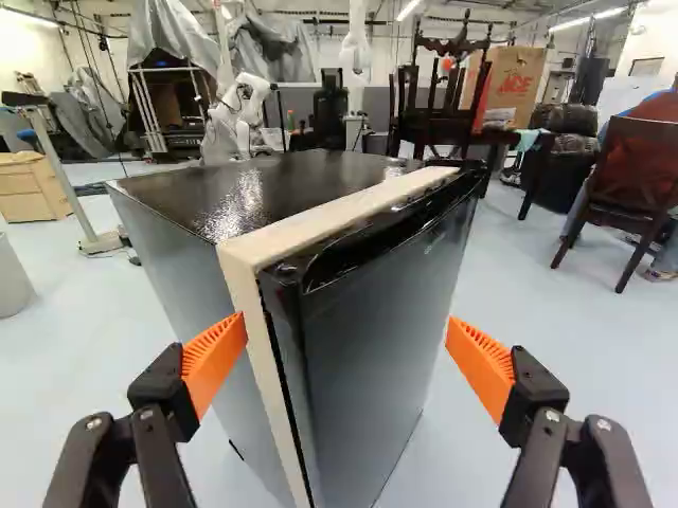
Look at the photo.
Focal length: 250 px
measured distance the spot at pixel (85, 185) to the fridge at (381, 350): 511.5 cm
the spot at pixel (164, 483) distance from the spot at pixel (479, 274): 178.7 cm
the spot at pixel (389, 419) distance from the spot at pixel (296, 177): 46.8 cm
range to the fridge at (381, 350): 32.2 cm
